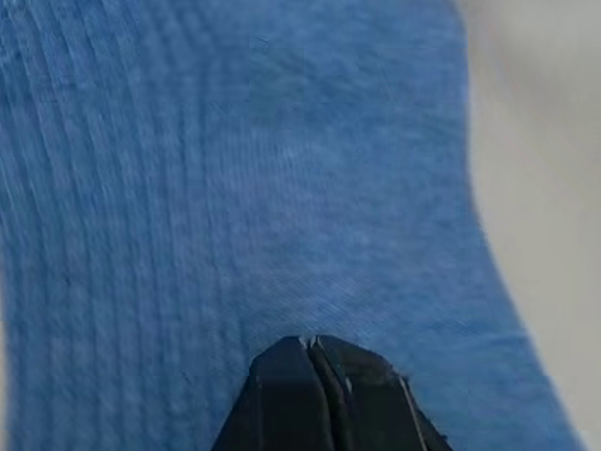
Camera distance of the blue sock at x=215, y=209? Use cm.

10.4

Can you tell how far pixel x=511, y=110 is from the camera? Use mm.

130

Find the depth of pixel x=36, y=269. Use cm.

9.6

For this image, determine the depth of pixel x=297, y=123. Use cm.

11.6

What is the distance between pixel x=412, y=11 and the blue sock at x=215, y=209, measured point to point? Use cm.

6.3

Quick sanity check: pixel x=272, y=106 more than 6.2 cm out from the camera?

Yes

